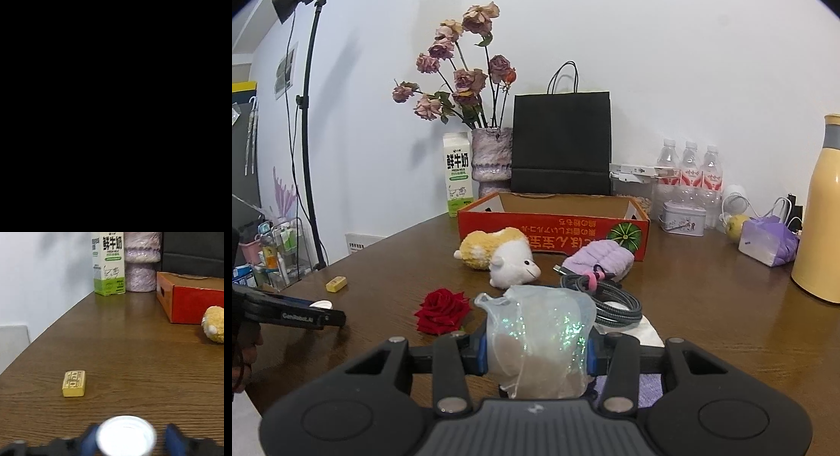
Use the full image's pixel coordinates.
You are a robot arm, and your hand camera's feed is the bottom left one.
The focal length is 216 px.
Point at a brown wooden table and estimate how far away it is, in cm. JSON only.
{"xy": [134, 357], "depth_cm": 27.8}
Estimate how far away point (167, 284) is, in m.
0.388
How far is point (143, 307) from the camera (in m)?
0.472
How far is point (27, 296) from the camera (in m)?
0.770
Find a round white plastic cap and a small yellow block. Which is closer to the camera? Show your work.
Round white plastic cap: pixel (126, 441), depth ~ 13.4 cm
Small yellow block: pixel (74, 383), depth ~ 20.9 cm
Compare the depths: 13.4 < 20.9
Closer to the camera: round white plastic cap
